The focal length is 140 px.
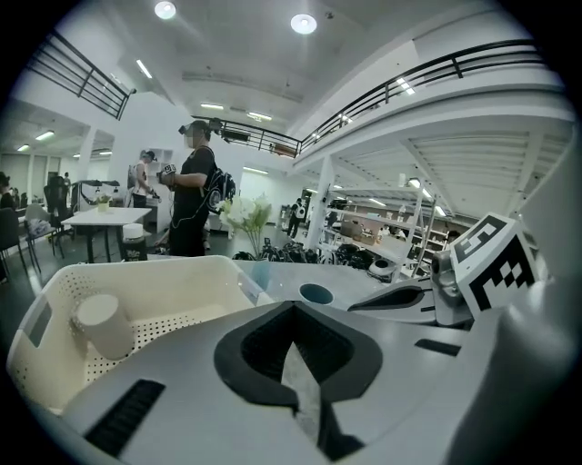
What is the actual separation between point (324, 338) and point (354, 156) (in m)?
3.640

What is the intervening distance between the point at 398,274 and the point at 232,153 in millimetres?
3961

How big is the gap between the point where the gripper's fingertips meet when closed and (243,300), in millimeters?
179

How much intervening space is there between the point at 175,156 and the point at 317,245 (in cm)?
384.5

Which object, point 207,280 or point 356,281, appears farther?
point 356,281

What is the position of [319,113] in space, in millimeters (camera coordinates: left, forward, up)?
(-958, 3587, 4019)

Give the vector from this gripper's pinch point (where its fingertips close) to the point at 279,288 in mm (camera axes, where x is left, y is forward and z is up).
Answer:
(46, 355, -135)

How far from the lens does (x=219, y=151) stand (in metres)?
2.747

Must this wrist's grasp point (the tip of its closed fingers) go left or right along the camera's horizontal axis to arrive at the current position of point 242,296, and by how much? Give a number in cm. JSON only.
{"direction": "left", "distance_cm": 10.0}

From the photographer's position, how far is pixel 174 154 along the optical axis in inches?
89.65

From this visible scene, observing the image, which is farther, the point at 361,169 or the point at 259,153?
the point at 259,153

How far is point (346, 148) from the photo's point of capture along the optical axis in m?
2.267

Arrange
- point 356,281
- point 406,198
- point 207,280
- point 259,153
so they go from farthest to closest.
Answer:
point 259,153
point 406,198
point 356,281
point 207,280

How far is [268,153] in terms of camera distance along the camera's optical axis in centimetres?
432.2

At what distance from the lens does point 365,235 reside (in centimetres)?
197.9

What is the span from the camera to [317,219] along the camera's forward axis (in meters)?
2.962

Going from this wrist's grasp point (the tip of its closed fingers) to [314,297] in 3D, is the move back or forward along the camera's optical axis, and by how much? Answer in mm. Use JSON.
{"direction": "forward", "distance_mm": 199}

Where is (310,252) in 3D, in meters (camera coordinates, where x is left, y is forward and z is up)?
(-0.405, 2.736, -0.362)

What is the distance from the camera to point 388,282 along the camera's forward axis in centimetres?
152.6

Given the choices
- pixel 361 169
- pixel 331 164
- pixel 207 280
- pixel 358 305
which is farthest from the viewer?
pixel 361 169

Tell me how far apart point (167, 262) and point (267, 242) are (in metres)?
1.699

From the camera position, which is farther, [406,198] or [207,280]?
[406,198]

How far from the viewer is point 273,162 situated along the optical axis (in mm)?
4472

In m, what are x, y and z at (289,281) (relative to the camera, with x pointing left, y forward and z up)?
(0.003, 0.529, -0.183)

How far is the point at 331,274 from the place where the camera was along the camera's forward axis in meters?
0.669

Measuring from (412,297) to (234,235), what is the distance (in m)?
3.591

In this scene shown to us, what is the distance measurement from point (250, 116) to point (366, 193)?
191.51 inches
